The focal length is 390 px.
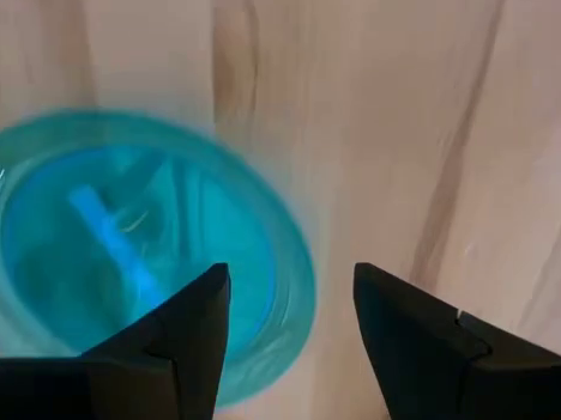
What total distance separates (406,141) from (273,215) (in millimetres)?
57

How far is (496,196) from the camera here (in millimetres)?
152

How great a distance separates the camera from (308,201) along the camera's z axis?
0.15 meters

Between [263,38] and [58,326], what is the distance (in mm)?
157

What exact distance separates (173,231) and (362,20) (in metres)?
0.10

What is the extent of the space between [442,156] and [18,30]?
154mm

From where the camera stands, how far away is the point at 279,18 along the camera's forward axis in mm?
123

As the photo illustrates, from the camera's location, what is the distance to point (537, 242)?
161 mm

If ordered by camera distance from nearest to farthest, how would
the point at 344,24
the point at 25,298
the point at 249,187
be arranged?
the point at 344,24 → the point at 249,187 → the point at 25,298

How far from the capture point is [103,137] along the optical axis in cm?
14.2

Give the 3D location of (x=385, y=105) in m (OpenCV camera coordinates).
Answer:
(0.036, -0.036, 0.136)

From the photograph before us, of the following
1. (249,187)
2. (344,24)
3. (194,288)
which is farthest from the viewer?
(249,187)

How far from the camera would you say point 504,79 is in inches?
5.19

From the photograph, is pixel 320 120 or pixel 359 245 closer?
pixel 320 120

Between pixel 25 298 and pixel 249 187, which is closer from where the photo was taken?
pixel 249 187

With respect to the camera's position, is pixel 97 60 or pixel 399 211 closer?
pixel 97 60

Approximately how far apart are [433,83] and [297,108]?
46mm

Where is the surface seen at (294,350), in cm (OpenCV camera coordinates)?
(0.7, 6.9, 19.0)

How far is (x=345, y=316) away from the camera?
0.592 ft

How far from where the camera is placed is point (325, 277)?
0.17 metres

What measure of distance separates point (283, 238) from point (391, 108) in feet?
0.21

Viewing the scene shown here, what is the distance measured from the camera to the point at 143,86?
0.13 metres

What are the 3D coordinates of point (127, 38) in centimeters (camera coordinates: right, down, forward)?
(-5.1, -5.7, 12.7)
